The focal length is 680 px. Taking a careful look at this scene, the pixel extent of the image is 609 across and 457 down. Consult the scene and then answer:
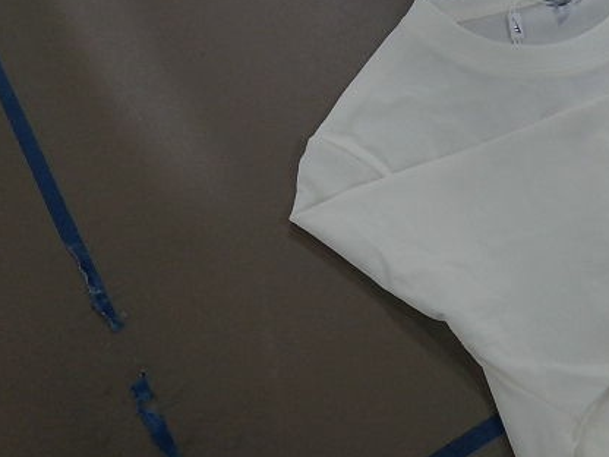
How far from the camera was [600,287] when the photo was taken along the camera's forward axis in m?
0.374

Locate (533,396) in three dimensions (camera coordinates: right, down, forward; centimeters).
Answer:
(11.9, 8.7, 35.1)

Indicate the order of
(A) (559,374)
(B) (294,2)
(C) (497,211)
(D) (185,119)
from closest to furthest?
1. (A) (559,374)
2. (C) (497,211)
3. (D) (185,119)
4. (B) (294,2)

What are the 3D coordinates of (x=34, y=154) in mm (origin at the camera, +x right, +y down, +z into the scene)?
(-162, -45, 419)

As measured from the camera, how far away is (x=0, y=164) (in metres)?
0.417

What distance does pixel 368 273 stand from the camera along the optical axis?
38.3cm

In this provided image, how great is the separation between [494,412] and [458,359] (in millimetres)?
32

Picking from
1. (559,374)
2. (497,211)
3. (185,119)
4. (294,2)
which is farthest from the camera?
(294,2)

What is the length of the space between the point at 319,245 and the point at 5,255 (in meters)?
0.178

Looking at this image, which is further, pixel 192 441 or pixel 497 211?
pixel 497 211

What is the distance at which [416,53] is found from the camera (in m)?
0.436

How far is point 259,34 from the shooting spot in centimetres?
44.7

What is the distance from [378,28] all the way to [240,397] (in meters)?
0.250

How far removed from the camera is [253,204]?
15.89 inches

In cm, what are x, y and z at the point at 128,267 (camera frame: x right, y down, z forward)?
(-9.9, 2.2, 39.1)

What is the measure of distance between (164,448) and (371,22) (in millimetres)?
290

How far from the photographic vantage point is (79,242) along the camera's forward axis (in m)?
0.398

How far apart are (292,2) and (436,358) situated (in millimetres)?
253

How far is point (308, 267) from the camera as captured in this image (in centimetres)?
38.8

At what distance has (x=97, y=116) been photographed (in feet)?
1.403

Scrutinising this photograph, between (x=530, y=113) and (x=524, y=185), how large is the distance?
51 mm

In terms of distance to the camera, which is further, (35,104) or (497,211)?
(35,104)
